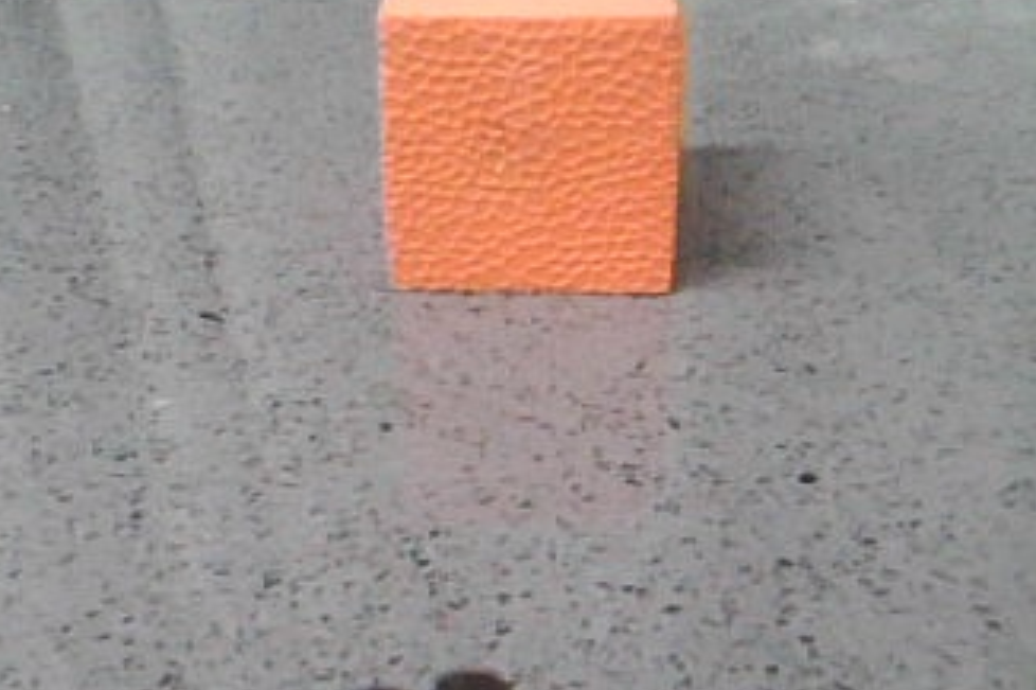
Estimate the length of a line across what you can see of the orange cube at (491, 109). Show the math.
Actual span: about 5.7 cm
Edge pixels: (386, 109), (681, 109)
Span in pixels = 681 - 386 = 295 px
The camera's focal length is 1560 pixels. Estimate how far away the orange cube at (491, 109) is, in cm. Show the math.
Distance from the camera = focal length * actual span / span in pixels = 1560 * 5.7 / 295 = 30.1 cm
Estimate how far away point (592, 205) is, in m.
0.314
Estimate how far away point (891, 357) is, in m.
0.299
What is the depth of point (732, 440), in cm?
27.5
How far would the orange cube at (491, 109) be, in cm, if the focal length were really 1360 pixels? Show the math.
Distance from the camera = focal length * actual span / span in pixels = 1360 * 5.7 / 295 = 26.3 cm
